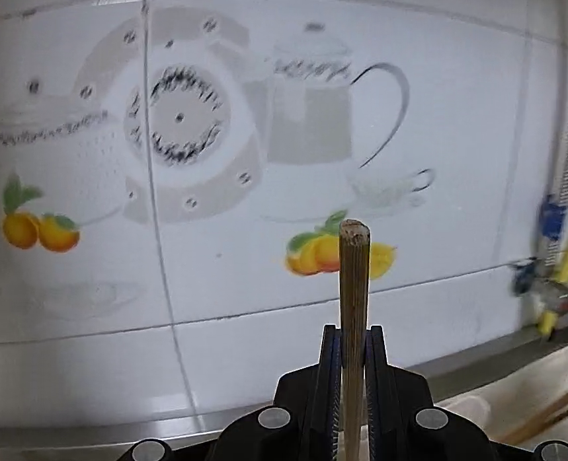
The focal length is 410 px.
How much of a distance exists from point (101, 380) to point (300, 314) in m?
0.196

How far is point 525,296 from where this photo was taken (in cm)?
44.0

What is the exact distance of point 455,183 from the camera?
0.345 metres

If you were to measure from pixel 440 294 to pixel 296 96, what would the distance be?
24.9 cm

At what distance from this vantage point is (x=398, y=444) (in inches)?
2.71

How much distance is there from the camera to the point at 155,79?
0.252 m

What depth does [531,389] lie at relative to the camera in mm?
449

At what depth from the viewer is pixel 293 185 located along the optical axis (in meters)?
0.307

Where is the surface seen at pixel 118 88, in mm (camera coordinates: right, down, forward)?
(-114, -94, 247)

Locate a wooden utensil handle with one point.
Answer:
(353,297)

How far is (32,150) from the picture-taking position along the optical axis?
0.244 meters

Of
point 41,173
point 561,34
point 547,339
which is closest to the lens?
point 41,173

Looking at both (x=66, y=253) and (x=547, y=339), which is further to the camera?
(x=547, y=339)

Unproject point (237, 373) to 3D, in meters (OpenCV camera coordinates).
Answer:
(-0.047, 0.132, 0.363)

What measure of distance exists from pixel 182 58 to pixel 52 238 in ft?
0.524

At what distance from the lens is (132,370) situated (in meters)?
0.332

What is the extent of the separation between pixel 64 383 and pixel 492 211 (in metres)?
0.448

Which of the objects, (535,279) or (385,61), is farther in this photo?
(535,279)
